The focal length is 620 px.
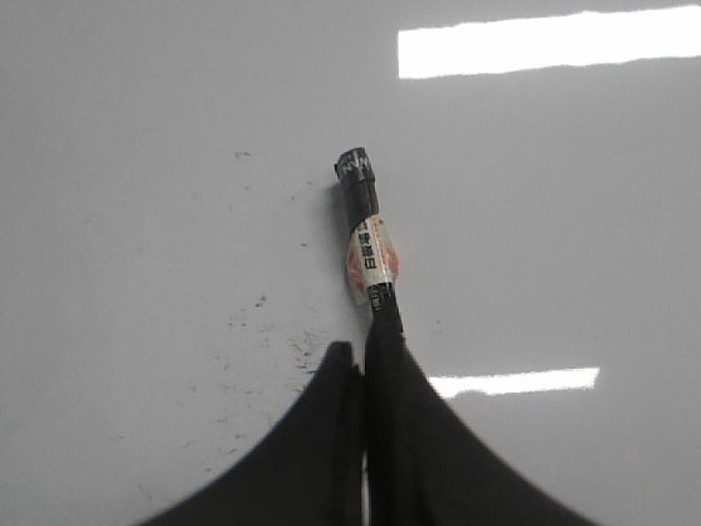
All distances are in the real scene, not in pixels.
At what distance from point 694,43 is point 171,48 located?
33.7 cm

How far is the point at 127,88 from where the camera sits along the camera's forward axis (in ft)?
1.27

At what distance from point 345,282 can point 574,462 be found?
0.16 metres

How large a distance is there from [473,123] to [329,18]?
11.8 centimetres

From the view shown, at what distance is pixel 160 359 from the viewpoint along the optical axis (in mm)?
348

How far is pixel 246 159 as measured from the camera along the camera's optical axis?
1.241ft

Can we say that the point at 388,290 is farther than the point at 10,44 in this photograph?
No

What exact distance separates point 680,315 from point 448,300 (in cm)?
13.4

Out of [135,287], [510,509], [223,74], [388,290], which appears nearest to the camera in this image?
[510,509]

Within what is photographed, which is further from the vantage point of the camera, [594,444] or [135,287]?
[135,287]

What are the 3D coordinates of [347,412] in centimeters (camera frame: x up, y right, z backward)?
(-2.4, 0.0, -10.2)

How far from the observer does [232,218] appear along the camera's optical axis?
36.9 cm

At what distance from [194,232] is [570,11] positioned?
0.28 metres

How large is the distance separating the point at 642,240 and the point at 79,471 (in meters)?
0.34

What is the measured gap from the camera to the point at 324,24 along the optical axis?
39.9cm

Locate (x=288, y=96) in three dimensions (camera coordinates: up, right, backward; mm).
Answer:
(105, -39, -388)

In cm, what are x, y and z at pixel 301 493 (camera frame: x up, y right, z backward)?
(-2.5, -0.5, -7.0)

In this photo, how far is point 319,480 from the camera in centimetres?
7.3

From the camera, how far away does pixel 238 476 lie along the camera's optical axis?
0.07 meters

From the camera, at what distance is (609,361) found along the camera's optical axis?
347mm

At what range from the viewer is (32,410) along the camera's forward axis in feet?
1.12

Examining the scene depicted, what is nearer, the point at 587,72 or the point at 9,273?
the point at 9,273

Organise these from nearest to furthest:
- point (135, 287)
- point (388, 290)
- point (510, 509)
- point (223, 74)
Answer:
point (510, 509)
point (388, 290)
point (135, 287)
point (223, 74)
